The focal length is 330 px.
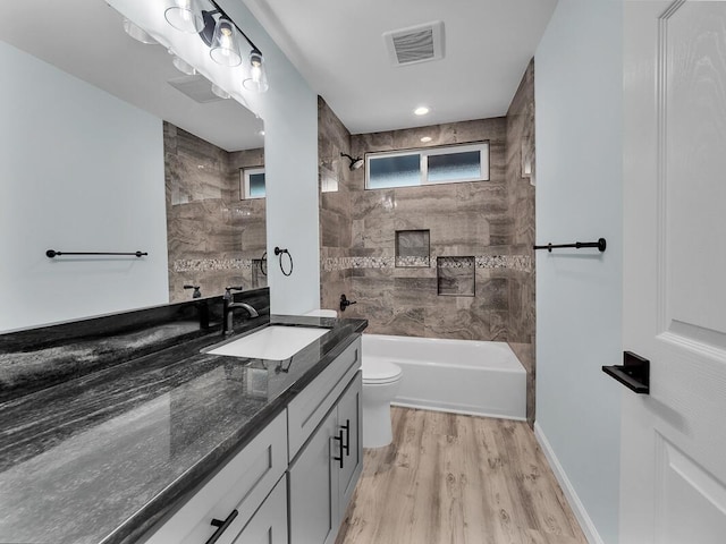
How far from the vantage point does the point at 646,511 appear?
0.64 meters

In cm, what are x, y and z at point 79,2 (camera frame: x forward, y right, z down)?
(99, -86, -82)

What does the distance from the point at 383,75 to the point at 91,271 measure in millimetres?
2323

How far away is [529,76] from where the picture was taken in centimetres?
235

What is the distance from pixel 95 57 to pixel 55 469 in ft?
3.78

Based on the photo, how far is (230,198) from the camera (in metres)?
1.66

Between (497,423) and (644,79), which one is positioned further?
(497,423)

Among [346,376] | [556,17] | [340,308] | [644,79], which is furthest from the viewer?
[340,308]

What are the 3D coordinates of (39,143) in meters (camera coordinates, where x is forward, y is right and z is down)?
(0.87, -0.86, -0.34)

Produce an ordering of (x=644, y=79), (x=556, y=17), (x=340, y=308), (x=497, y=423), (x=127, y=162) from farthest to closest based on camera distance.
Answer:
1. (x=340, y=308)
2. (x=497, y=423)
3. (x=556, y=17)
4. (x=127, y=162)
5. (x=644, y=79)

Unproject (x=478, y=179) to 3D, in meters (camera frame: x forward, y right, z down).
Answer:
(3.37, 1.19, -0.95)

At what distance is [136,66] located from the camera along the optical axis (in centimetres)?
115

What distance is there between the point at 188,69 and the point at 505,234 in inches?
113

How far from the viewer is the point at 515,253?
2.91 meters

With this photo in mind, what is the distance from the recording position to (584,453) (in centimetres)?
148

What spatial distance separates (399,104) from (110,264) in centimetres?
267

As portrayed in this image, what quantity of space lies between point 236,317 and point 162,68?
1115 mm

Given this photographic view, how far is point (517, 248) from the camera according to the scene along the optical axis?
283cm

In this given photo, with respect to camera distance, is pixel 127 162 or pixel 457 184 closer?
pixel 127 162

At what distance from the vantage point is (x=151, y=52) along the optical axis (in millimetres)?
1211

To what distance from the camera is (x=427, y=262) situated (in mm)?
3514

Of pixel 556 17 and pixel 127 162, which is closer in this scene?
pixel 127 162

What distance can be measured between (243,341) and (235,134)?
1.05 meters
